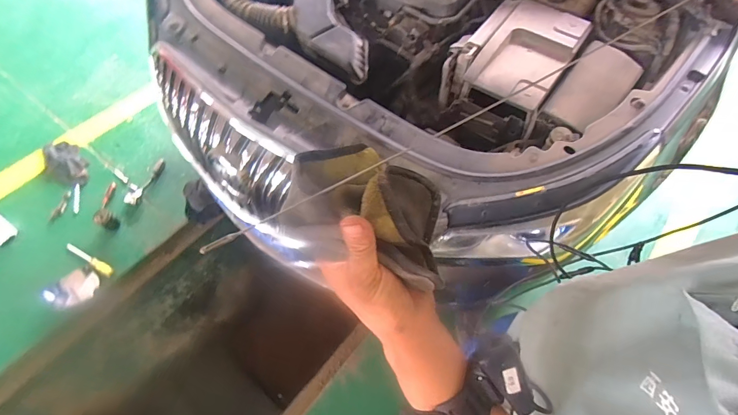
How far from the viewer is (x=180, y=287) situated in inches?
67.07

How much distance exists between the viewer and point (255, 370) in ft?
7.185

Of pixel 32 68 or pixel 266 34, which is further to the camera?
pixel 32 68

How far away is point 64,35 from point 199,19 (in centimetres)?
161.9

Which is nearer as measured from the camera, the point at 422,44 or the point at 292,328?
the point at 422,44

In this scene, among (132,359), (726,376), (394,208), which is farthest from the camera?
(132,359)

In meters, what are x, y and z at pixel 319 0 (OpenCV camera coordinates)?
(-0.139, -0.589, 1.027)

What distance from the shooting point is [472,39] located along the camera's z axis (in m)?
0.947

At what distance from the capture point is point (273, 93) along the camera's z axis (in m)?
0.954

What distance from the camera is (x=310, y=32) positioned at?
1.004m

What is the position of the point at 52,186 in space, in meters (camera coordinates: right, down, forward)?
(-1.367, -0.092, 1.549)

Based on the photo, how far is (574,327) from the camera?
0.379m

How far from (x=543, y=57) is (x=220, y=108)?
0.828 m

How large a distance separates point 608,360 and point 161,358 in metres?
2.093

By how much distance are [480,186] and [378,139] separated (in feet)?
0.861

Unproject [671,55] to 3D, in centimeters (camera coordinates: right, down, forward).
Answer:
(76.9, -38.5, 91.6)

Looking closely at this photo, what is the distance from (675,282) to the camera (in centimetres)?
28.5

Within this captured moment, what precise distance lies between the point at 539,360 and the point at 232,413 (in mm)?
2138

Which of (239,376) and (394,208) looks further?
(239,376)

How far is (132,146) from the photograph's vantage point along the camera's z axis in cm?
169.5

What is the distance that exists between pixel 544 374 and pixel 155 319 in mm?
1796

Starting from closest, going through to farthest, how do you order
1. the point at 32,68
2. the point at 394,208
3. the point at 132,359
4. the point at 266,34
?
the point at 394,208 → the point at 266,34 → the point at 132,359 → the point at 32,68

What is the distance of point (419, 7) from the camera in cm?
102.6
